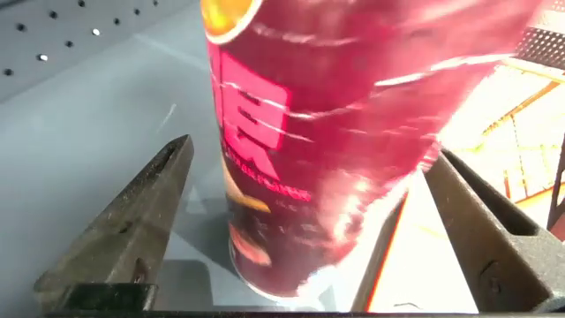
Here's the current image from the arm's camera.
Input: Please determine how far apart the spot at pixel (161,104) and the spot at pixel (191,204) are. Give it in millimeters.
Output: 90 mm.
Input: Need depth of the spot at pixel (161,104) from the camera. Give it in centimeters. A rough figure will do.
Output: 22 cm.
